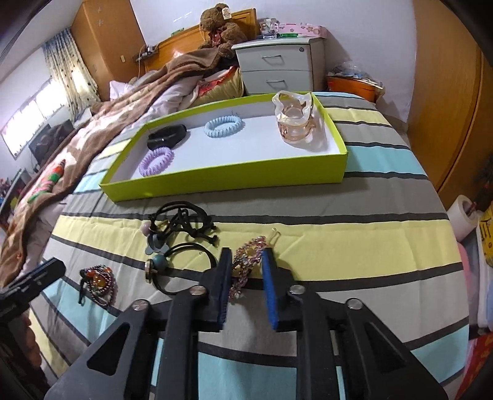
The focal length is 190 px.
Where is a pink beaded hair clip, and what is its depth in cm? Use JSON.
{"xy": [249, 254], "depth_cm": 13.1}
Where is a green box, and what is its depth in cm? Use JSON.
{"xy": [320, 167], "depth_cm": 14.4}
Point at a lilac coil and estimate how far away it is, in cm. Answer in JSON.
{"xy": [166, 156], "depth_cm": 22.8}
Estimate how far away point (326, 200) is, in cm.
14.9
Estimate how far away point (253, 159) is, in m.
0.20
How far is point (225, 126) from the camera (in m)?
0.26
